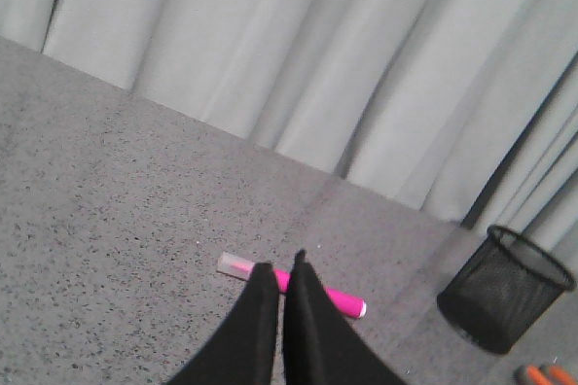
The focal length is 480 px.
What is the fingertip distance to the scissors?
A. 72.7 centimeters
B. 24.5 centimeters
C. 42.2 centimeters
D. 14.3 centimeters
C
